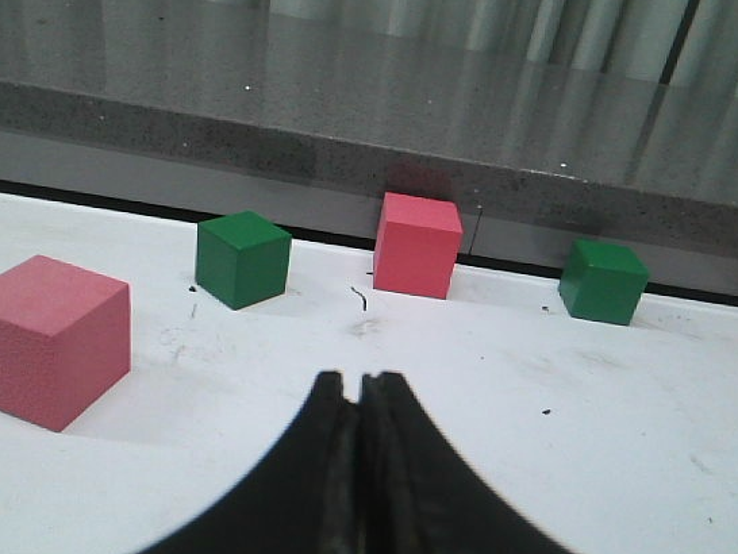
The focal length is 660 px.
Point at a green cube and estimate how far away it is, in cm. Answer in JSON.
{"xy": [242, 258], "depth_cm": 44.5}
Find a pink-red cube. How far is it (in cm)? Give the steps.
Location: (43, 337)
Opposite edges: (15, 417), (65, 263)
Size in pixels = √((65 - 15)² + (417 - 263)²) = 162 px
True size ≈ 8.3 cm
Distance from the camera = focal length × true size / size in pixels = 660 × 8.3 / 162 = 33.8 cm
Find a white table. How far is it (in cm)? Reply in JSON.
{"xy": [637, 435], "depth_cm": 41.3}
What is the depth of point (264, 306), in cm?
47.3
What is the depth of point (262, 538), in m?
0.067
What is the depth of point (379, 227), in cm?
55.3
